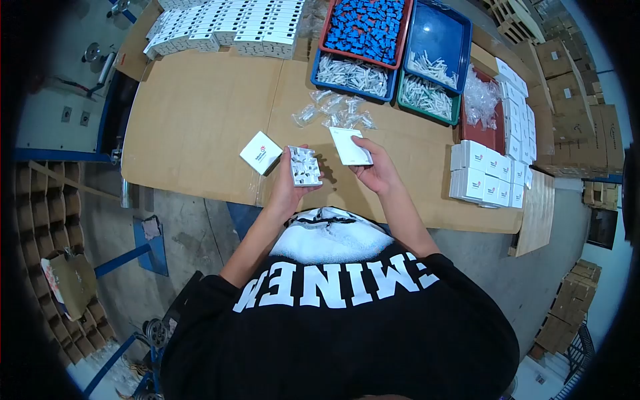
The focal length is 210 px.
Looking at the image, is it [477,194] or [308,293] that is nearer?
[308,293]

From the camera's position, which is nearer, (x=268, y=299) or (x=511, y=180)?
(x=268, y=299)

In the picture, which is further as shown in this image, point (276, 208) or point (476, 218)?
point (476, 218)

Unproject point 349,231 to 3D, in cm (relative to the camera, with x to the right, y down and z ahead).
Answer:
(4.8, 7.5, 39.3)

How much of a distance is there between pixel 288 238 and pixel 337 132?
0.227 m

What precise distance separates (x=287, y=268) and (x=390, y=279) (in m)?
0.153

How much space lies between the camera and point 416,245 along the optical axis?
15.54 inches

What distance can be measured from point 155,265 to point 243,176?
1475mm

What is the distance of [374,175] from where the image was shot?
41.9cm

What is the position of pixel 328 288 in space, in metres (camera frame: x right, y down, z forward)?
(0.004, 0.131, 0.261)

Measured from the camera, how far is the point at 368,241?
363 millimetres

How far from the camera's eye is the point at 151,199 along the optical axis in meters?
1.144

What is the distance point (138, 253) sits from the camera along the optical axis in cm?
117.2

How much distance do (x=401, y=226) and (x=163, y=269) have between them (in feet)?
5.751

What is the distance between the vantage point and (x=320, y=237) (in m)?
0.373

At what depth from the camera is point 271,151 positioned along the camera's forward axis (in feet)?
1.678

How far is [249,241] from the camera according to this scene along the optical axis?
37.7 centimetres

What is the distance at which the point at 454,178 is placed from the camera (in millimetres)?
569

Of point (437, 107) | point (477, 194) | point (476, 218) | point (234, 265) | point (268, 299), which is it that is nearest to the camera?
point (268, 299)

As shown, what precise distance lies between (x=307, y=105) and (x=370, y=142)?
9.10 inches

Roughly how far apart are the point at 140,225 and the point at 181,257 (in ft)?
1.693

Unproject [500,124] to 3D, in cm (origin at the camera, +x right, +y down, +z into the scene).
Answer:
(71.8, -28.6, 57.3)

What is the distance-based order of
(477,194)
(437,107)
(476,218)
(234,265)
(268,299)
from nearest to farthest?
(268,299) → (234,265) → (477,194) → (437,107) → (476,218)
